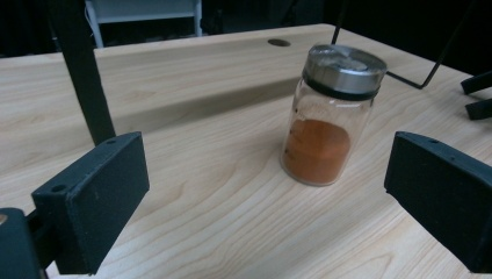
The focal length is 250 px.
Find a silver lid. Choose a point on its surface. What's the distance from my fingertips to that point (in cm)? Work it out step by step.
Where the fingertips would meet: pixel (268, 144), depth ≈ 11.2 cm
Silver lid: pixel (344, 69), depth ≈ 19.7 cm
Forward = object depth − fingertip depth = 19.7 − 11.2 = 8.5 cm
Right of the fingertips ≈ 6.7 cm
Down from the fingertips ≈ -5.7 cm
Straight-line distance = √(forward² + right² + down²) = √(8.5² + 6.7² + (-5.7)²) = 12.2 cm
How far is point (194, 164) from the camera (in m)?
0.274
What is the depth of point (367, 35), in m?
0.820
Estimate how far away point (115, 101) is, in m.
0.354
